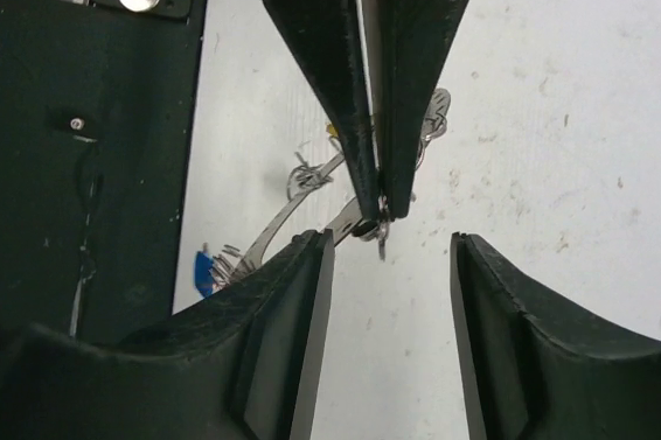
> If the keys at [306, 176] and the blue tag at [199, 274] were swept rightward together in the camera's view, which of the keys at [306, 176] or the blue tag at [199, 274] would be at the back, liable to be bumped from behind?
the blue tag
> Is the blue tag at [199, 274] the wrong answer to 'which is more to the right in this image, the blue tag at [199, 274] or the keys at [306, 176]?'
yes
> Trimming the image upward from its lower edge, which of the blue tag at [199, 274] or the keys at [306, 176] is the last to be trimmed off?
the keys
